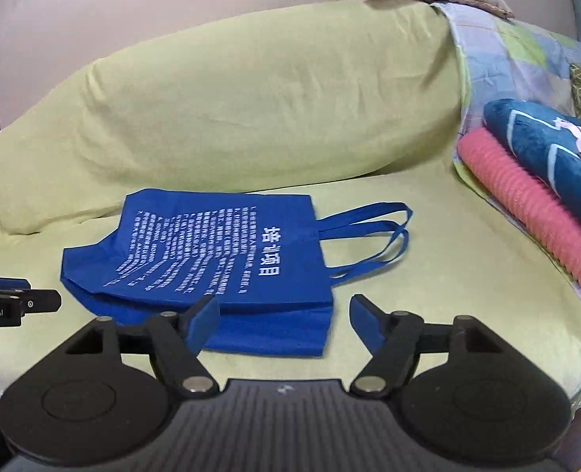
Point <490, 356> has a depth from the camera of 0.059 metres.
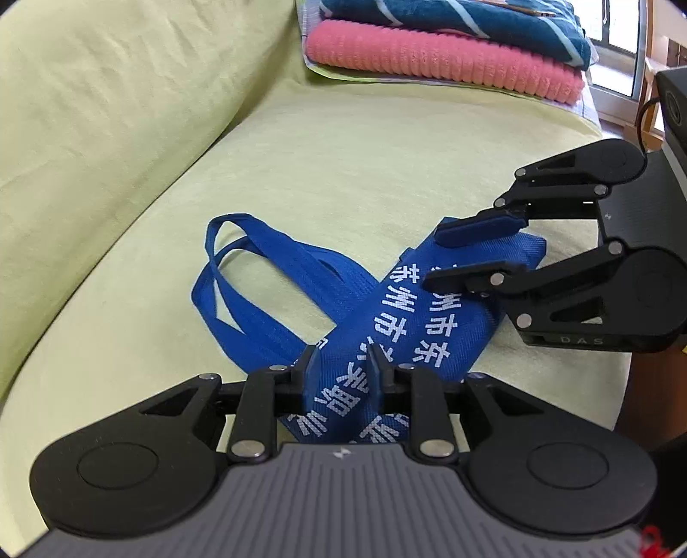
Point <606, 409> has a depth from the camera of 0.152 metres.
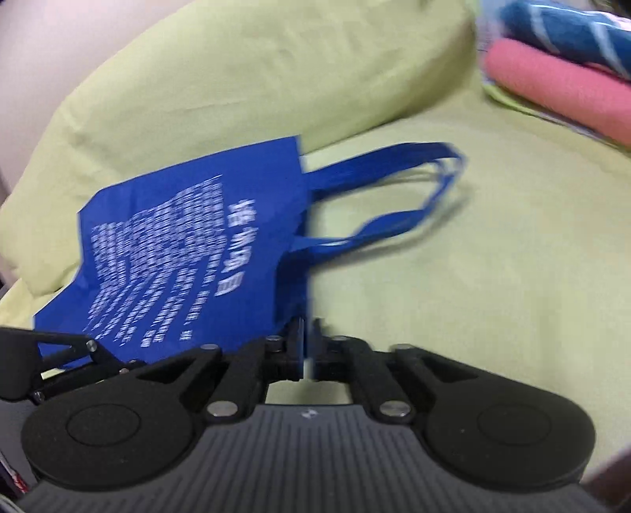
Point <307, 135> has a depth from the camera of 0.573 metres.
